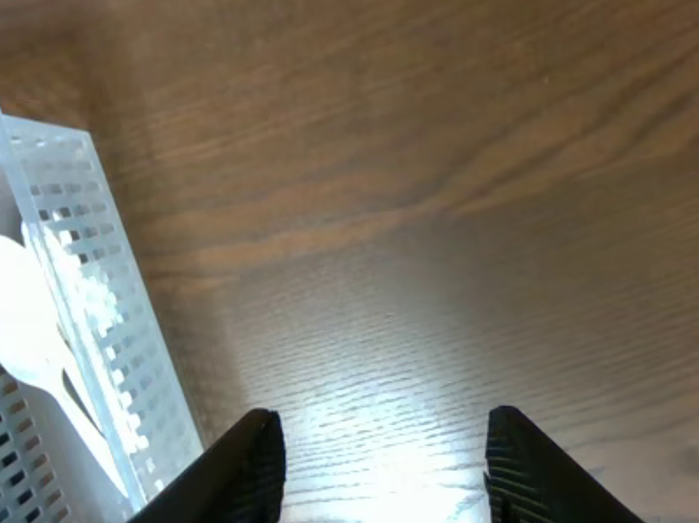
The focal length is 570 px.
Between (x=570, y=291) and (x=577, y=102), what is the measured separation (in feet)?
0.365

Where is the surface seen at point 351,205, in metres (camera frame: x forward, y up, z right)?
(0.347, 0.034, 0.001)

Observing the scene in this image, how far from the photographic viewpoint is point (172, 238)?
14.49 inches

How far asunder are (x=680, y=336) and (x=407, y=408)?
0.172 meters

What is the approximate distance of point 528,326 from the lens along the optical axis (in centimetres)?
34.5

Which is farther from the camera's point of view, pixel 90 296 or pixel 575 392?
pixel 575 392

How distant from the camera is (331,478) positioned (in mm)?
383

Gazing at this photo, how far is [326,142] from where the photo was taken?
1.123ft

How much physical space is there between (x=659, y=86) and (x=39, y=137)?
1.125 feet

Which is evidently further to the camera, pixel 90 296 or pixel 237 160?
pixel 237 160

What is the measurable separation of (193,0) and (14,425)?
296 mm

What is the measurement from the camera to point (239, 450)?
0.076m

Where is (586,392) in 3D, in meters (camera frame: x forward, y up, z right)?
(0.347, -0.081, 0.147)

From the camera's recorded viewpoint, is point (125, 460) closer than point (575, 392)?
Yes

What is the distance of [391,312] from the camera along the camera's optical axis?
356mm

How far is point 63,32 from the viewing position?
1.160ft

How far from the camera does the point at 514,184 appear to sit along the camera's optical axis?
330mm

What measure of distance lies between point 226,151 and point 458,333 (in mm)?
182

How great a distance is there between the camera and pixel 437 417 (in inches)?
14.34

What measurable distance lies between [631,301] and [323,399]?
201 millimetres

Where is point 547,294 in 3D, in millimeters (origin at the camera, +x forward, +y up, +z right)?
(340, -20, 120)
